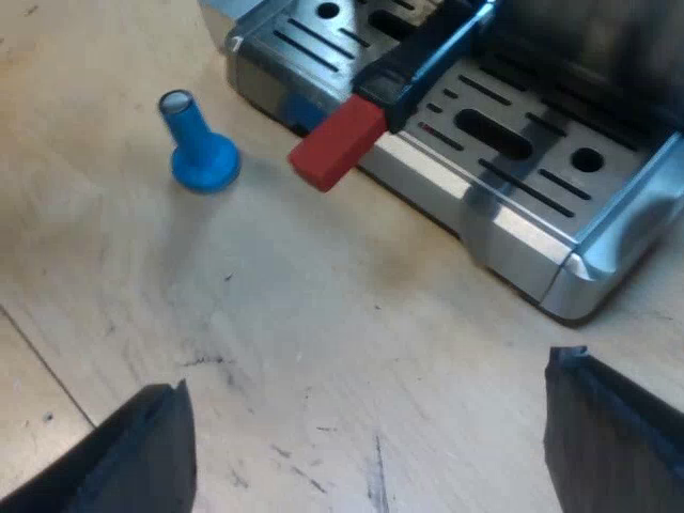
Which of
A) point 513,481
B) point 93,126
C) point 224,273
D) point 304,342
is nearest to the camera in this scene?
point 513,481

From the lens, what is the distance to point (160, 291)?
446 millimetres

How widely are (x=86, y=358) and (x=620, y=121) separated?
0.370 meters

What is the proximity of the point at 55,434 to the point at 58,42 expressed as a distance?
14.36 inches

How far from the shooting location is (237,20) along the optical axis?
49.9 cm

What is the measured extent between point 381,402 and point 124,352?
170 mm

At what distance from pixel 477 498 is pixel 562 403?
27.7cm

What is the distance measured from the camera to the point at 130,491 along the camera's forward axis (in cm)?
8.6

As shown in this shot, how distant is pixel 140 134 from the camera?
0.521 meters

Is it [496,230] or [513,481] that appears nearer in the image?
[513,481]

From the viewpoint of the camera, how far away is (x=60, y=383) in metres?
0.422

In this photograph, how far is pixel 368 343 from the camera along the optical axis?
0.411 metres

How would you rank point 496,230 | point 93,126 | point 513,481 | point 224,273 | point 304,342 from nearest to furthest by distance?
point 513,481 → point 496,230 → point 304,342 → point 224,273 → point 93,126

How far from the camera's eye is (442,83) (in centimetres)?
43.8

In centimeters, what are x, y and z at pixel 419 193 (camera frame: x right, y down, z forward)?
(4.4, -4.8, 42.0)

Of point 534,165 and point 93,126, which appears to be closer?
point 534,165

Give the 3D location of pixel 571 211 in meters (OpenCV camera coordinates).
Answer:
(0.126, -0.033, 0.377)

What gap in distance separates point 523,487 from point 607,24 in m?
0.275

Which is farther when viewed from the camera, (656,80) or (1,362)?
(1,362)

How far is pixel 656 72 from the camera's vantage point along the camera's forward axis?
1.284 ft

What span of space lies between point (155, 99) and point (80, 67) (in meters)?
0.085

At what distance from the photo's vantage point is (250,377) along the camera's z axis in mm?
408

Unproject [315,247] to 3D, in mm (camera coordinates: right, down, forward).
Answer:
(-25, -14, 451)
